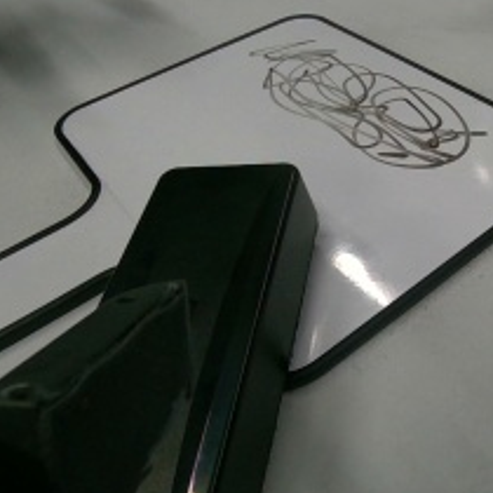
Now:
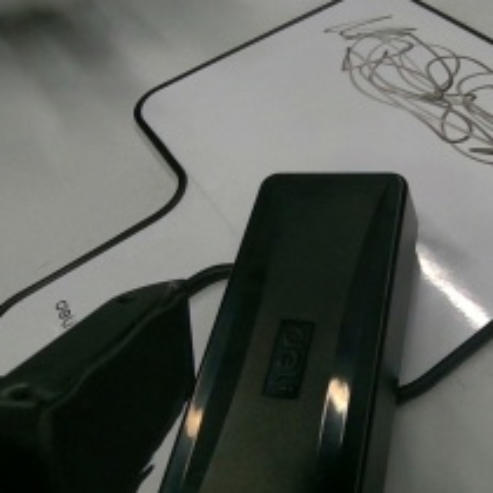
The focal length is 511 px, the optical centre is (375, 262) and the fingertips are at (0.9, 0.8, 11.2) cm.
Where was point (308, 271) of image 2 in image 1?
[195, 253]
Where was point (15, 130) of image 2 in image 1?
out of view
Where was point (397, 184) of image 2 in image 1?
[289, 173]
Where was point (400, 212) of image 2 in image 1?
[289, 197]
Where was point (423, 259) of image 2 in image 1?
[325, 251]
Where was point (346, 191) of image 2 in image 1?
[239, 181]
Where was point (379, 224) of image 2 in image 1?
[267, 208]
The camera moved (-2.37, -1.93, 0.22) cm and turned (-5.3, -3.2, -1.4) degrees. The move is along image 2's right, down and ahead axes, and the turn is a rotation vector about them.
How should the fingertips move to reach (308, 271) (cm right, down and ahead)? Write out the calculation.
Same point in image 1: (195, 253)
Lens distortion: small
Without the rotation = (195, 253) rotated by (5.3, 3.2, 1.4) degrees = (226, 202)
Shift in x = 226 - 308 = -82 px
Pixels from centre = 226 - 375 = -149 px
Depth = (focal length · move right - pixels from centre · move ahead) / shift = (511 · (-2.37) - (-149) · 0.22) / (-82) = (-1211.07 - (-32.78)) / (-82) = -1178.29 / (-82) = 14.4 cm
Right of the camera = (x - centre x) · depth / focal length = (308 - 375) · 14.4 / 511 = -1.9 cm
Down from the camera = (y - centre y) · depth / focal length = (271 - 262) · 14.4 / 511 = 0.3 cm
From the fingertips = (right, down, depth) - fingertips = (-1.9, 0.3, 14.4) - (0.9, 0.8, 11.2) = (-2.8, -0.5, 3.2) cm
Would the fingertips close on that exact spot? no
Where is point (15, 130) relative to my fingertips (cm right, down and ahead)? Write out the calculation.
Same point in image 1: out of view, so can't triangulate
Depth by eye ≈ 25.3 cm
Right of the camera ≈ -18.1 cm
Down from the camera ≈ -6.6 cm
From the fingertips = (right, down, depth) - fingertips = (-18.1, -6.6, 25.3) - (0.9, 0.8, 11.2) = (-19.0, -7.4, 14.1) cm
Would the fingertips close on that exact spot? no
